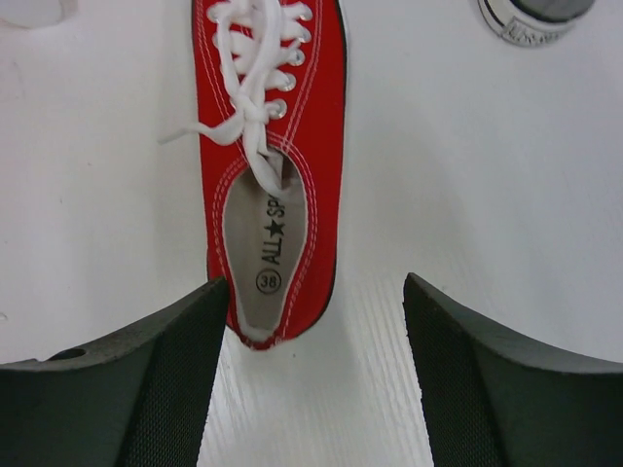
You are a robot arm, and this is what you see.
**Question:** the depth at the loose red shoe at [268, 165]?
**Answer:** 16.8 centimetres

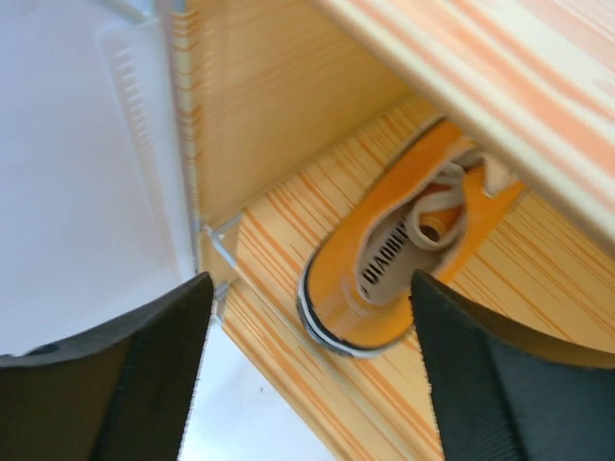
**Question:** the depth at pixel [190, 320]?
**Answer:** 12.3 centimetres

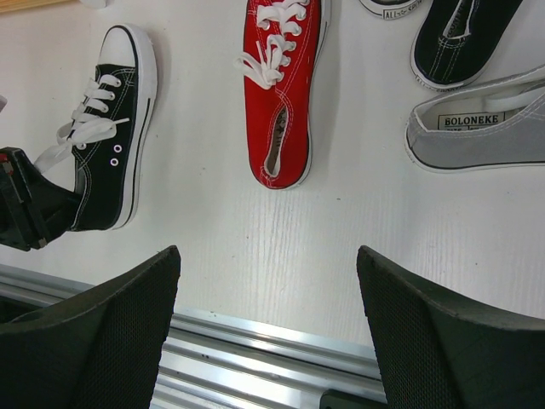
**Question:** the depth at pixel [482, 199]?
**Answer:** 29.2 centimetres

